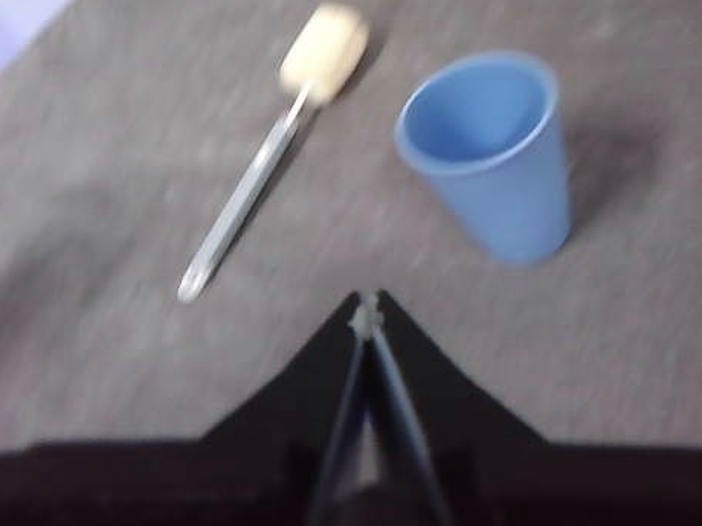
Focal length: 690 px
Is the cup to the gripper's left or to its right?
[1] right
[2] left
1

Along the approach vector, what's the offset from the TCP to the cup?
[1] 47 cm
[2] 27 cm
2

